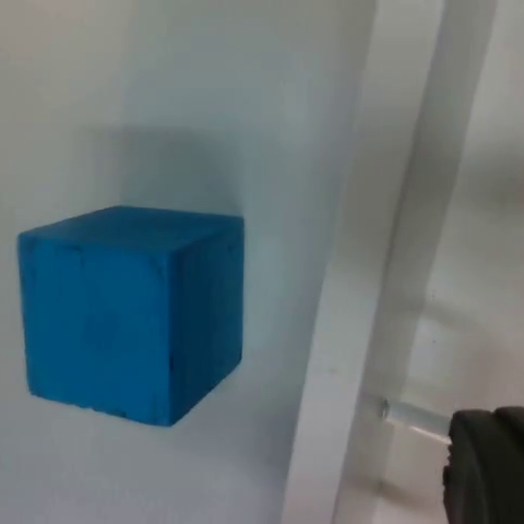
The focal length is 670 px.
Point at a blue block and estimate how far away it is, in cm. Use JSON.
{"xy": [132, 289], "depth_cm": 17.9}
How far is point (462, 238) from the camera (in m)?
0.19
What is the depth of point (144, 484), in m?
0.28
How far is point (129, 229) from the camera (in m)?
0.20
